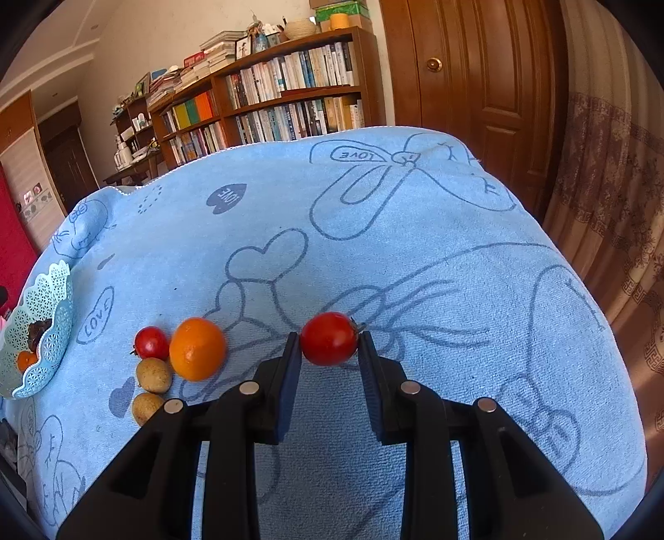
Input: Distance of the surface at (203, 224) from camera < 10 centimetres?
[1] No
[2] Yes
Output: [1] No
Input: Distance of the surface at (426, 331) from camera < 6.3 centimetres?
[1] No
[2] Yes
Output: [1] No
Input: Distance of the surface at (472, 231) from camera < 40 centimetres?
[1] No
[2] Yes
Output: [2] Yes
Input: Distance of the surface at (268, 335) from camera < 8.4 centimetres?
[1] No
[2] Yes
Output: [1] No
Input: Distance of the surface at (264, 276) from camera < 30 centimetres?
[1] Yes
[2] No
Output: [1] Yes
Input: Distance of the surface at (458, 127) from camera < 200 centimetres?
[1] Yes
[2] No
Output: [1] Yes
